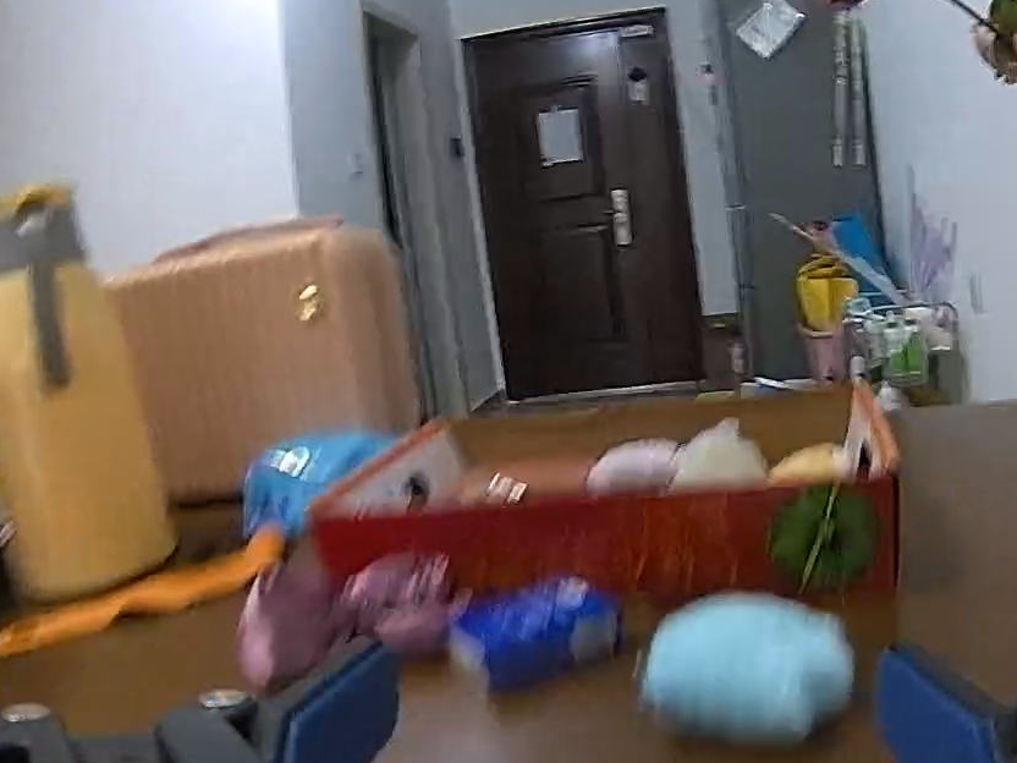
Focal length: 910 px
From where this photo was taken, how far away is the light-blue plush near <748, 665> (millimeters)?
Approximately 337 mm.
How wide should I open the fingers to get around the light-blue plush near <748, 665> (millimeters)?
Approximately 85 mm.
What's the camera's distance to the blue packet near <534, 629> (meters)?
Approximately 0.413 m.
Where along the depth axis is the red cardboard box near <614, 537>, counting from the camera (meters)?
Approximately 0.467 m.
